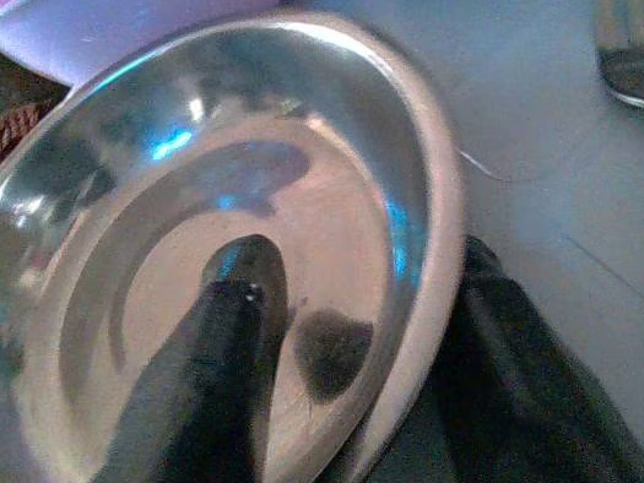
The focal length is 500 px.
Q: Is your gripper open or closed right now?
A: Open, with the fingers apart.
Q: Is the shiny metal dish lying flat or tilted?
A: The shiny metal dish is tilted.
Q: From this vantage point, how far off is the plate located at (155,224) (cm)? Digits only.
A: 16.6
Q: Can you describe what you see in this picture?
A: I see a shiny metal dish with my dark gripper fingers on either side of its rim, over a grey surface with part of a purple object at the top left.
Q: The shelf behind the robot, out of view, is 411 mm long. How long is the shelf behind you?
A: The shelf behind me is 411 mm long.
